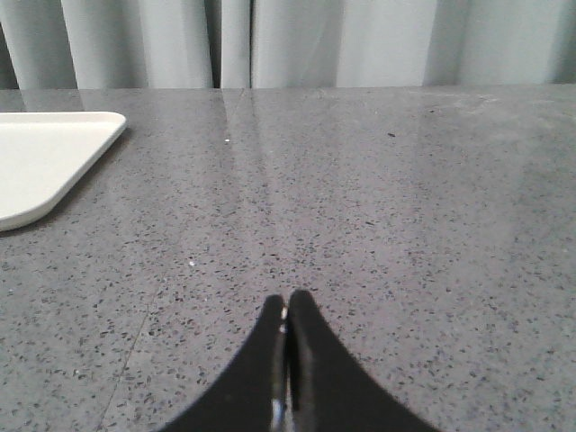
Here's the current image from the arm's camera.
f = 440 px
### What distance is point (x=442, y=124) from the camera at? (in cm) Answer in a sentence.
Measured from the camera, point (x=442, y=124) is 46.3 cm away.

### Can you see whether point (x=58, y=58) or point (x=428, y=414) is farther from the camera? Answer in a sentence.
Between point (x=58, y=58) and point (x=428, y=414), the object deeper in the scene is point (x=58, y=58).

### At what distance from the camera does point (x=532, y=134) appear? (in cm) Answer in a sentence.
The estimated depth of point (x=532, y=134) from the camera is 43.2 cm.

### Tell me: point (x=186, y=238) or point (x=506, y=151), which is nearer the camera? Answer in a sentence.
Of point (x=186, y=238) and point (x=506, y=151), the lower depth value goes to point (x=186, y=238).

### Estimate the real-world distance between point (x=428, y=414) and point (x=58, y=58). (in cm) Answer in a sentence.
The distance of point (x=428, y=414) from point (x=58, y=58) is about 64.7 cm.

